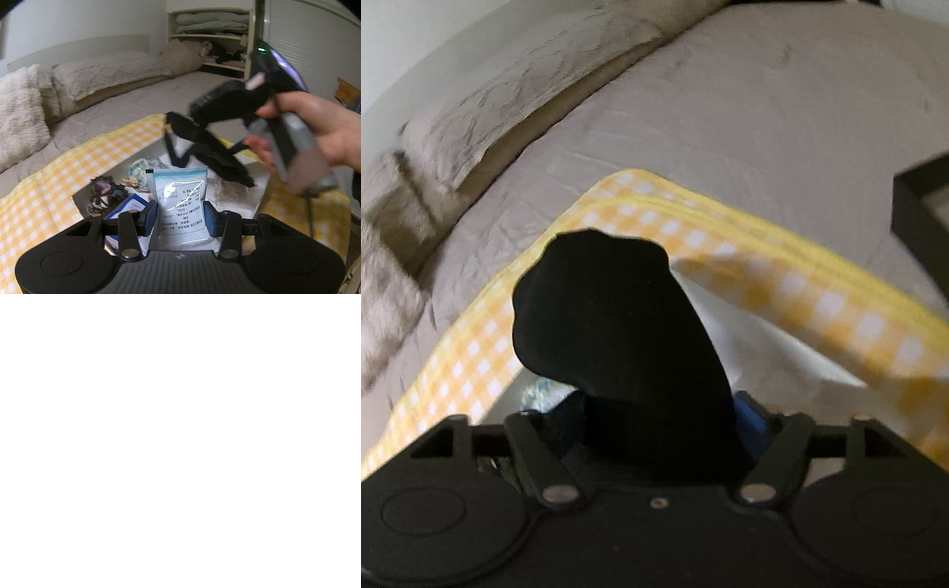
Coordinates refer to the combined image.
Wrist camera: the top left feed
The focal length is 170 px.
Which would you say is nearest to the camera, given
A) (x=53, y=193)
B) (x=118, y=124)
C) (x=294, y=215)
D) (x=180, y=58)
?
(x=294, y=215)

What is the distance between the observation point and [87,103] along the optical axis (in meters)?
0.721

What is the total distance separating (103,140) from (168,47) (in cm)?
127.2

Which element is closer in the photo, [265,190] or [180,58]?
[265,190]

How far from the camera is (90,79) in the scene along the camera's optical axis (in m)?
0.688

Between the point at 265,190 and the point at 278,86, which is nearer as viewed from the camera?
the point at 278,86

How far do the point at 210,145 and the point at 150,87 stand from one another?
0.867 m

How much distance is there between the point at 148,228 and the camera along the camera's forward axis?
0.103 meters

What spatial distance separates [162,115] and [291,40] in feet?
3.747

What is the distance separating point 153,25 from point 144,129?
1.285 meters

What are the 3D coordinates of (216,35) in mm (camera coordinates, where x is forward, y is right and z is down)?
(1055, 294, -1061)

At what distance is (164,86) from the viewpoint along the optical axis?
0.949 metres

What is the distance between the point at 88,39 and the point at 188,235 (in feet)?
4.289

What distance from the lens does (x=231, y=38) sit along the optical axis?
1006 millimetres

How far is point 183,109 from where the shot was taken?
2.240ft

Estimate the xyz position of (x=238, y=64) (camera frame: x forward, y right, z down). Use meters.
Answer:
(1.139, 0.474, -0.827)

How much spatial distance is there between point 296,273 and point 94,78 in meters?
0.949

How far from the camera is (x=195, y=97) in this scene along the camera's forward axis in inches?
31.88

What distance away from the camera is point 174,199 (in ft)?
0.469

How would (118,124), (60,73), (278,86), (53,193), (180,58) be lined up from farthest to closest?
(180,58) > (60,73) > (118,124) > (53,193) > (278,86)

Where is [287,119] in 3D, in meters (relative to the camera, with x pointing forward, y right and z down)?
(0.125, 0.097, -0.041)

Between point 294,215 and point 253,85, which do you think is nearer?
point 253,85

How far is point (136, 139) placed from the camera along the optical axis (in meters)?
0.501
